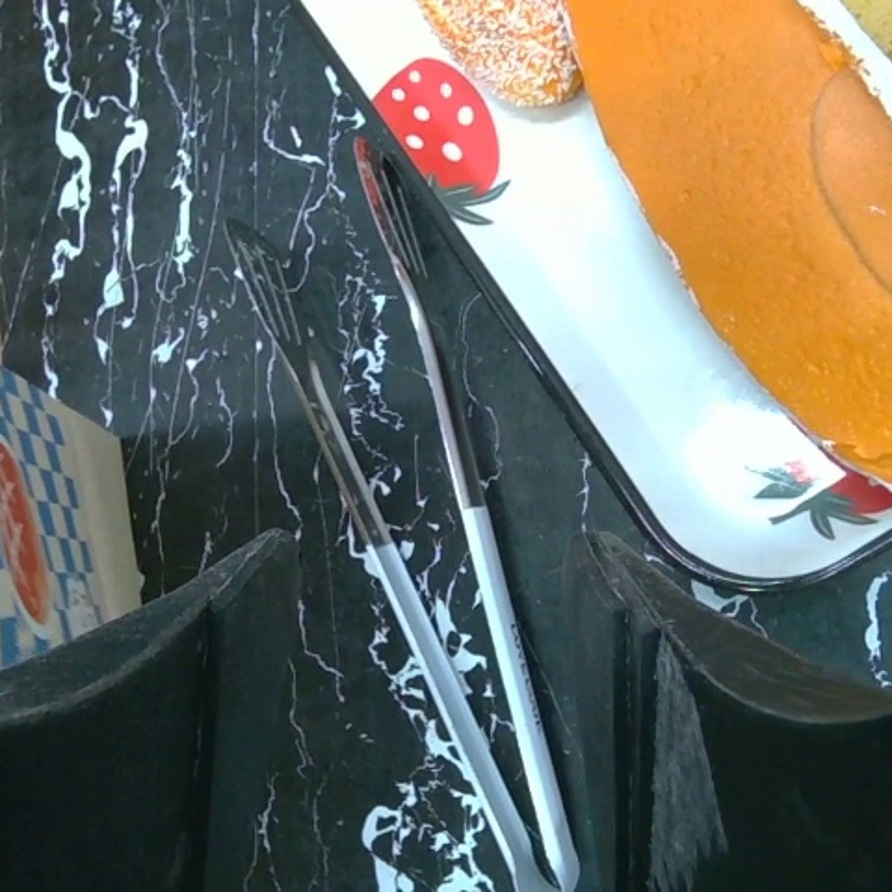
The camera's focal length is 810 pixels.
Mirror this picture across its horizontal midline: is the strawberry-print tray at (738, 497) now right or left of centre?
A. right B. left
A
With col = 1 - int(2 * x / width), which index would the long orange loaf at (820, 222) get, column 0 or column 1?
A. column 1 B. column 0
B
